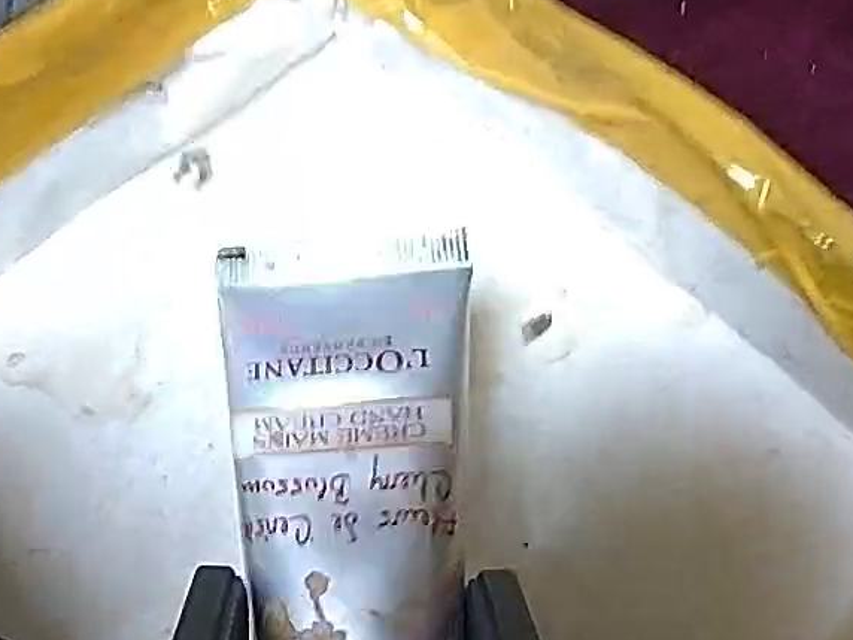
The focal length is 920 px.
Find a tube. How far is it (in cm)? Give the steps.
Position in the image: (348, 355)
Endpoints: (249, 588), (461, 572)
Span in pixels = √((461 − 249)² + (588 − 572)²) = 213 px
True span ≈ 2.6 cm
Depth = focal length × true span / span in pixels = 920 × 2.6 / 213 = 11.2 cm
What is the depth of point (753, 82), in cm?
19.7
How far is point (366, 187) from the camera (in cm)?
18.9
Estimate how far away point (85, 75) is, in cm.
17.8
